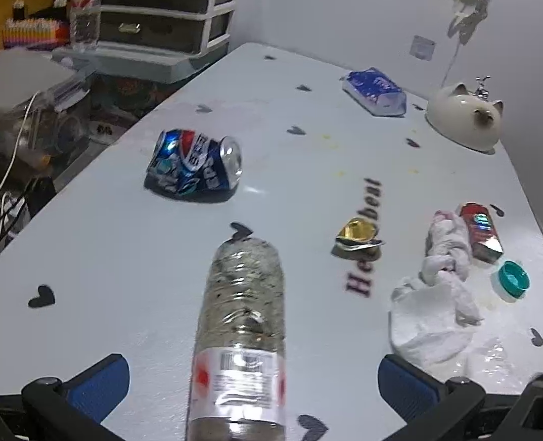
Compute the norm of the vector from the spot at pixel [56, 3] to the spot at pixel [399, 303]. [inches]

approximately 37.5 inches

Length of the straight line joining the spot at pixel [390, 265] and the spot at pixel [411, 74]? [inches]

approximately 26.0 inches

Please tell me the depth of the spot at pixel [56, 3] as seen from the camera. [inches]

approximately 27.3 inches

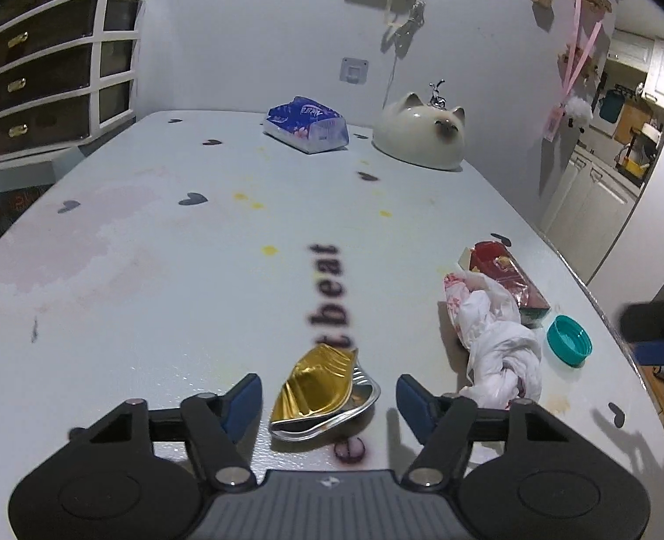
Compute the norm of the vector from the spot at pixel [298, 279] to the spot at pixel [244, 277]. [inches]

approximately 1.6 inches

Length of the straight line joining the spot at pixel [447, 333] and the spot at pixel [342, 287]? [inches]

approximately 3.4 inches

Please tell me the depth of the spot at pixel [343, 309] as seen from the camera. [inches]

approximately 8.9 inches

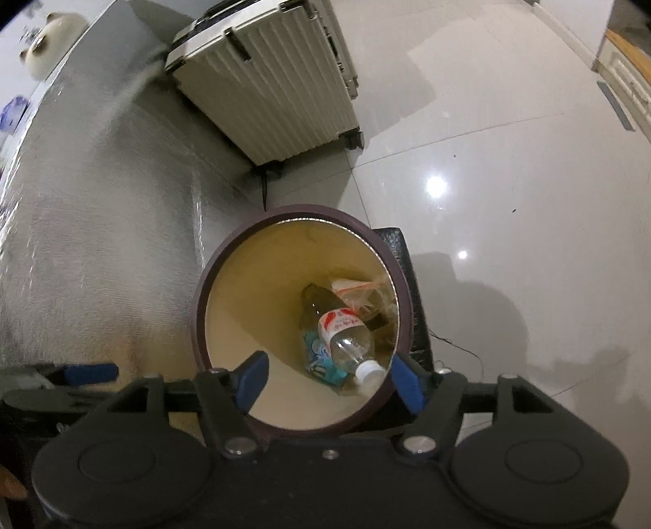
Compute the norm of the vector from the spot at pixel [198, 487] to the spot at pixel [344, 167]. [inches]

approximately 36.7 inches

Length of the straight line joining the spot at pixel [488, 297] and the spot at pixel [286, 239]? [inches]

approximately 22.5 inches

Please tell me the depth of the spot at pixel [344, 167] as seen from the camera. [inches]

approximately 35.6 inches

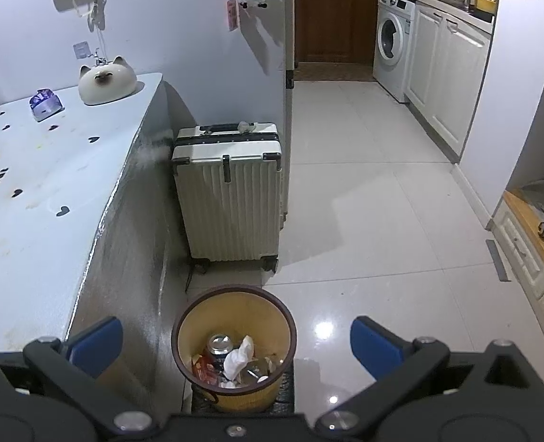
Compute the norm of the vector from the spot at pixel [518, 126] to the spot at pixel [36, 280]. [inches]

approximately 69.5 inches

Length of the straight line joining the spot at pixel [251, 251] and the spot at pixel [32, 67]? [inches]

approximately 42.8 inches

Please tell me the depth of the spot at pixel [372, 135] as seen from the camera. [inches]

approximately 86.2 inches

